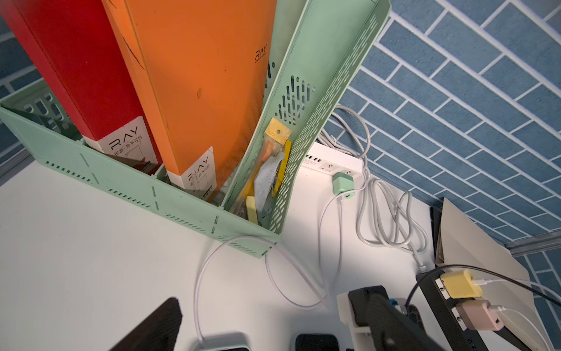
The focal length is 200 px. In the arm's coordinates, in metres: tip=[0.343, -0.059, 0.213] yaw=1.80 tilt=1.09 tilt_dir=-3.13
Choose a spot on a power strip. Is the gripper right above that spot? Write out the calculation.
Power strip: at (324, 160)
Going straight down, the gripper lands at: (211, 316)
Error right in the image ≈ 0.183 m
Error up in the image ≈ 0.265 m
Image right, in the arm's axes = (cos(yaw), sin(yaw)) = (cos(1.80), sin(1.80)) = (-0.227, 0.974)
Image up, in the arm's axes = (-sin(yaw), cos(yaw)) = (-0.974, -0.227)
Move = error right × image right + error up × image up = 0.183 × (-0.227, 0.974) + 0.265 × (-0.974, -0.227) = (-0.300, 0.118) m
New position = tip + move = (0.343, -0.059) + (-0.300, 0.118) = (0.043, 0.059) m
Length of the move = √((-0.300)² + 0.118²) = 0.322 m
Lined up (within 0.02 m)? 0.322 ≥ 0.02, so no
